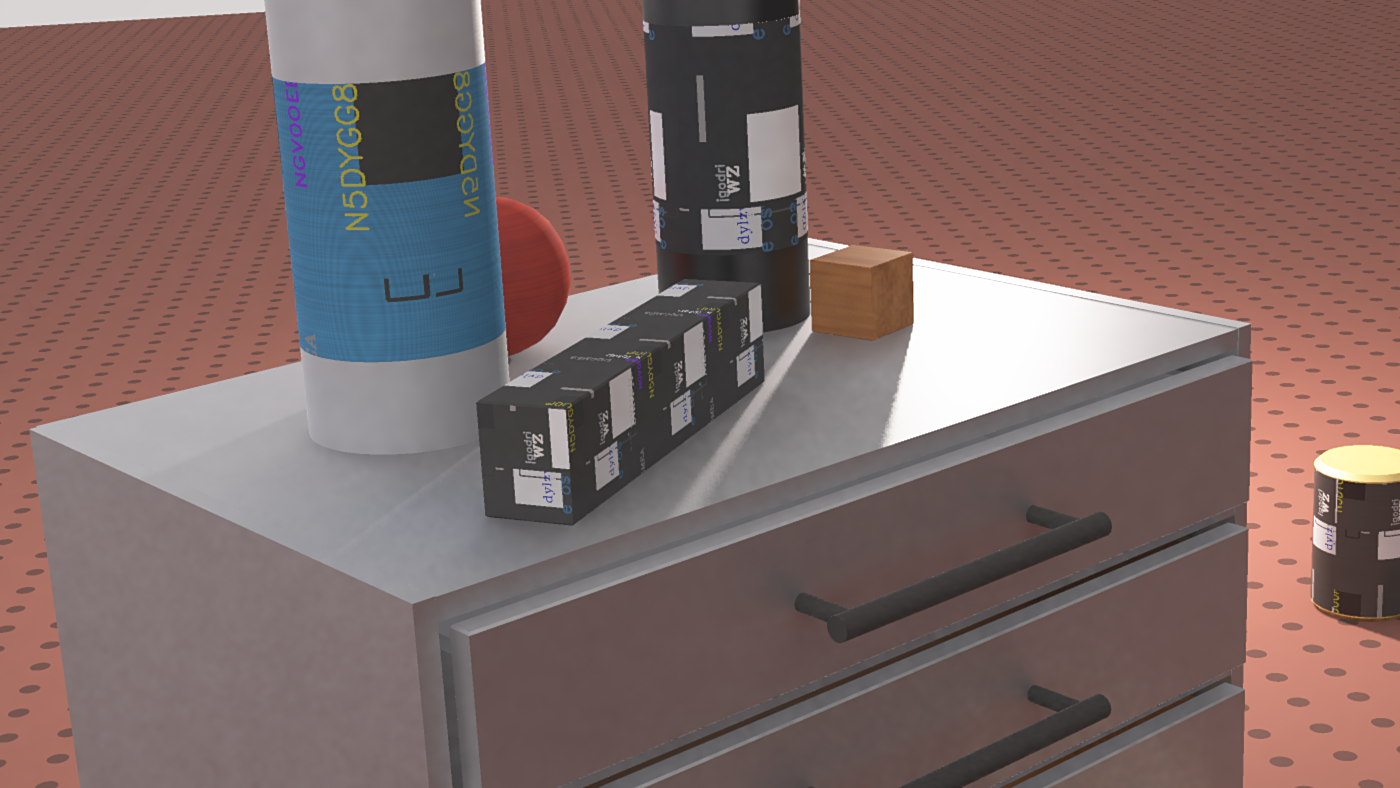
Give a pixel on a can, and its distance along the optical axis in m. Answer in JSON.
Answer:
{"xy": [1357, 533], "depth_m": 1.555}

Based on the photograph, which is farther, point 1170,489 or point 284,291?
point 284,291

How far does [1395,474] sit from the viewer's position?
5.065ft

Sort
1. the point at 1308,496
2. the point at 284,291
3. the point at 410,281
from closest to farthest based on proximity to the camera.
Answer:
the point at 410,281 → the point at 1308,496 → the point at 284,291

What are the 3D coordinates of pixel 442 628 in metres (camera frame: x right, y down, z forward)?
(-0.110, 0.101, 0.952)

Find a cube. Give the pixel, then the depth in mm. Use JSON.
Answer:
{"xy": [862, 292], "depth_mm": 1055}

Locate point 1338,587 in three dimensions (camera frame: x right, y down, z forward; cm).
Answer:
(45.2, 13.7, 157.4)

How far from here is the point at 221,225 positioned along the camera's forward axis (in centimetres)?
311.4

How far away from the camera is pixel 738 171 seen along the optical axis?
105.9 centimetres

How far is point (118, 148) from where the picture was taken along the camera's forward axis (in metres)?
3.78

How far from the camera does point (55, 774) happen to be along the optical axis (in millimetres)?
1441

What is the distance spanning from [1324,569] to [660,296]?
2.569 ft

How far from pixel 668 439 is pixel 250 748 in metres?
0.21

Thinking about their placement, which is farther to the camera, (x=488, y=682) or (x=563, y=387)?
(x=563, y=387)

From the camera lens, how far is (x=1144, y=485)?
3.290 feet

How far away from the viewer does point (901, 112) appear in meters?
3.74

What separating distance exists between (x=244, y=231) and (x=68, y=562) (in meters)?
2.13

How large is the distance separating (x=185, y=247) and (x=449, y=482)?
2.19 meters

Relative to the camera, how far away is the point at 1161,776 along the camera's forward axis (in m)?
1.05
